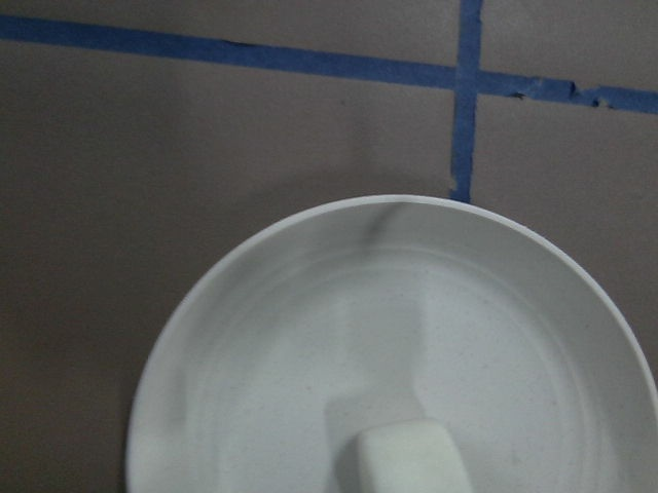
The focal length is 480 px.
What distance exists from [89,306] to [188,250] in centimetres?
4.5

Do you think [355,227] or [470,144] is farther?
[470,144]

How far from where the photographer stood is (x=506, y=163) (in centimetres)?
20.5

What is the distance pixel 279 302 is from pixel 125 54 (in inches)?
4.66

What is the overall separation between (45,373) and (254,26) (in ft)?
0.537

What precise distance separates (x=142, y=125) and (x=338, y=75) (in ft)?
0.273

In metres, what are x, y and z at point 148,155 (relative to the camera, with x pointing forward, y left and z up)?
(0.194, 0.073, 0.038)

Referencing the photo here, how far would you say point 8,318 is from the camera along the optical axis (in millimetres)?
188

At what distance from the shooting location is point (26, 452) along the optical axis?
187mm

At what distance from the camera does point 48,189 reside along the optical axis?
7.50 inches

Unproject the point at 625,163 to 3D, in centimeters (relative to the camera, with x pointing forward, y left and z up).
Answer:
(20.9, -13.0, 3.7)

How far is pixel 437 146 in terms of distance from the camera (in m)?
0.203

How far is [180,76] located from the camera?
19.5 centimetres

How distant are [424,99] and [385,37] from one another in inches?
1.21

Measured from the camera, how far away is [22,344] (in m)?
0.188

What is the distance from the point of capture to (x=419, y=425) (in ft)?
0.627

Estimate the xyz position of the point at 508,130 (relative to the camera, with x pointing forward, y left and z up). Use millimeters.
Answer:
(205, -77, 51)

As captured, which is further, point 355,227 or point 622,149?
point 622,149

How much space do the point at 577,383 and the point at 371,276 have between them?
9.5 centimetres

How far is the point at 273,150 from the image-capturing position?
198 mm

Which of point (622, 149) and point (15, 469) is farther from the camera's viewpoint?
point (622, 149)
